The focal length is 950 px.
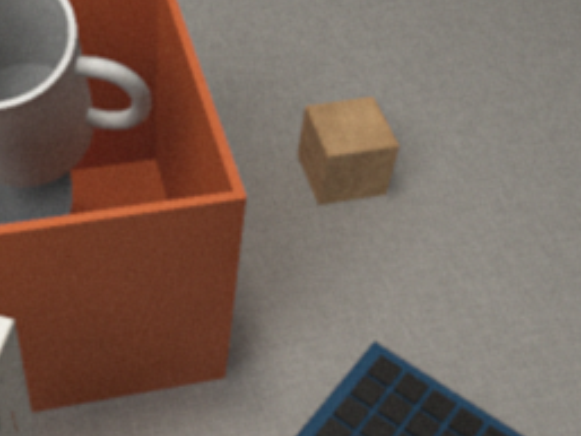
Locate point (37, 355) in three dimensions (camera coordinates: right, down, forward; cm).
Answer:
(-14.3, 7.7, 52.2)

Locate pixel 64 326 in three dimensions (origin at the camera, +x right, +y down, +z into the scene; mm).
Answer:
(-124, 59, 509)

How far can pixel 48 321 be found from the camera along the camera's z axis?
19.74 inches

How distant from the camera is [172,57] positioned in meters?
0.581

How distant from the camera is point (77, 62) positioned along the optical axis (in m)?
0.468

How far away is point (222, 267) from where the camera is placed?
1.672 ft

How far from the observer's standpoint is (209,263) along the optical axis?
503 mm

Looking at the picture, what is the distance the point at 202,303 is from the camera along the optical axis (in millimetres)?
530

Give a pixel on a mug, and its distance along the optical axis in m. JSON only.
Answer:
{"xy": [5, 57], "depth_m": 0.545}

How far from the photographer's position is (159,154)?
692mm

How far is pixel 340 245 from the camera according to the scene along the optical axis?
2.239 ft

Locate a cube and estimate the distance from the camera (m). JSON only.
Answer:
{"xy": [347, 150], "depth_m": 0.670}
